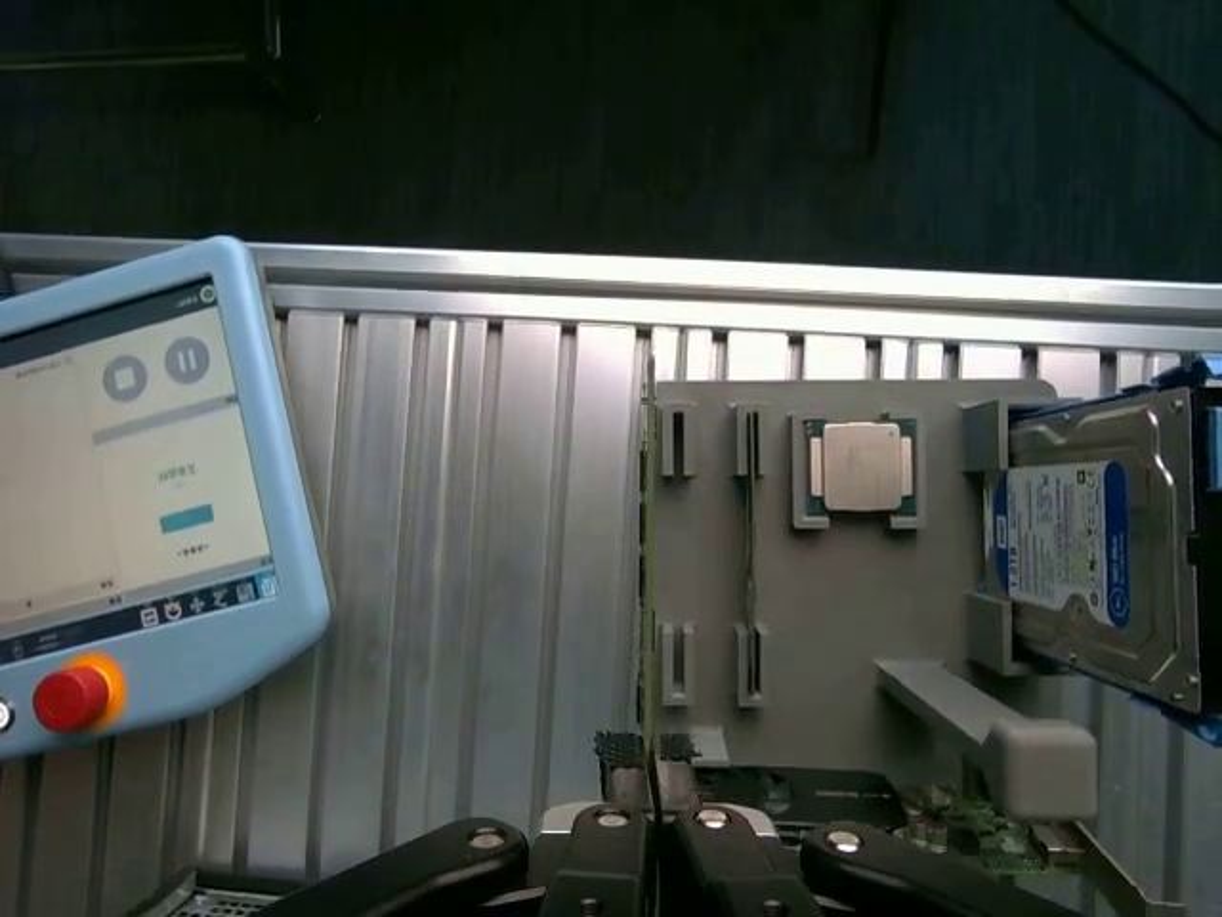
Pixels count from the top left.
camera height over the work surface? 39.2 cm.
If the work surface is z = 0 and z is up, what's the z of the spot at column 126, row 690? 4.3 cm.
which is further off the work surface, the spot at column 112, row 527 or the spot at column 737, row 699 The spot at column 112, row 527.
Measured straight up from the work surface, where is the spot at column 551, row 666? 0.0 cm.
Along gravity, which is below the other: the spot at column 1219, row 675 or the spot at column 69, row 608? The spot at column 69, row 608.
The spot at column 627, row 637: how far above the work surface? 0.0 cm.
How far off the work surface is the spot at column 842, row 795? 5.1 cm.
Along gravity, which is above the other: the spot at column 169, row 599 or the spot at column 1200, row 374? The spot at column 1200, row 374.
